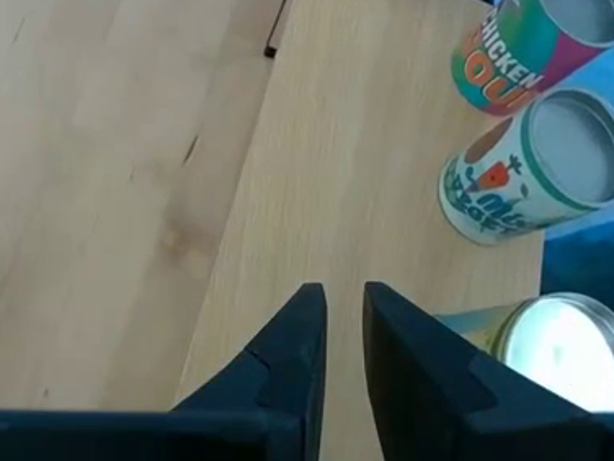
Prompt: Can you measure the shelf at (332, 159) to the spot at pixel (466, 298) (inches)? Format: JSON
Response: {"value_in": 4.4}

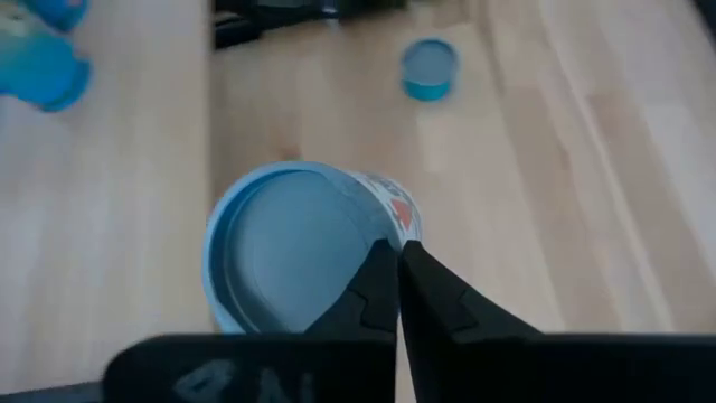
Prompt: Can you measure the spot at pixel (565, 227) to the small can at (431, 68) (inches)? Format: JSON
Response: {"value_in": 8.8}

